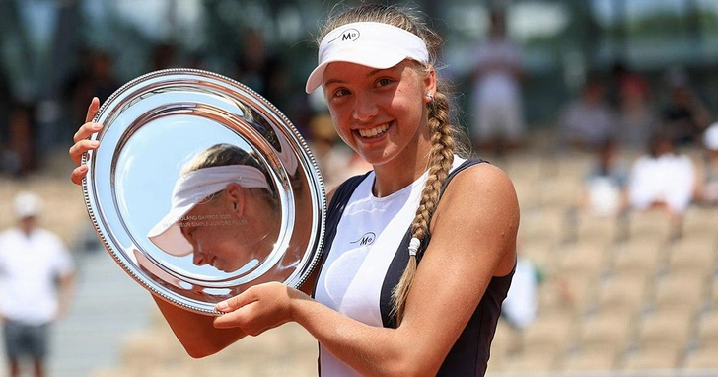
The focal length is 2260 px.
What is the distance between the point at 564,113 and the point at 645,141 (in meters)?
2.65

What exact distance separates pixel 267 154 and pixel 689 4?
2207 cm

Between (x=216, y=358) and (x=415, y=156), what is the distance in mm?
11519

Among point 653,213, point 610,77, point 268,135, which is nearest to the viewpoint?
point 268,135

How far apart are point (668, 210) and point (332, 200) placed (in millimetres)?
12752

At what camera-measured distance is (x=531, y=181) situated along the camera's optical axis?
63.7ft

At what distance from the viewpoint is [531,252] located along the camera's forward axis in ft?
55.3

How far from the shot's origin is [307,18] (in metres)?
27.7

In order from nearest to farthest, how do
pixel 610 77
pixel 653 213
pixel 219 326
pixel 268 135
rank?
pixel 219 326
pixel 268 135
pixel 653 213
pixel 610 77

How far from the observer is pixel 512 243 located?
3.87m

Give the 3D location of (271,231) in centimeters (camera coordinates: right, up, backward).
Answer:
(-17, -8, -431)

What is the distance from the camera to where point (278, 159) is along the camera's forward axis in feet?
14.4

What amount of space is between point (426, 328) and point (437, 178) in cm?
39

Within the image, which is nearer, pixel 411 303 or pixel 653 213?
pixel 411 303

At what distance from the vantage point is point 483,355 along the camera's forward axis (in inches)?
155

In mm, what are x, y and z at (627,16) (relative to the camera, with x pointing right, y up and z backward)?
(3122, 1999, -26219)

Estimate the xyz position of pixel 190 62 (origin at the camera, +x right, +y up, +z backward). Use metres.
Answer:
(-1.91, 1.43, -25.59)

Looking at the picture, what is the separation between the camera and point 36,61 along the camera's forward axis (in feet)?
89.7

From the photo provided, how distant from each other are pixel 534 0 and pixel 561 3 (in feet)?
1.35

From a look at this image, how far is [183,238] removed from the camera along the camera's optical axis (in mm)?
4266

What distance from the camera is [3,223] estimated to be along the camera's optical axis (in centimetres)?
1947

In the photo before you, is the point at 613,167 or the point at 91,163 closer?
the point at 91,163

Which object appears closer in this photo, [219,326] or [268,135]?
[219,326]
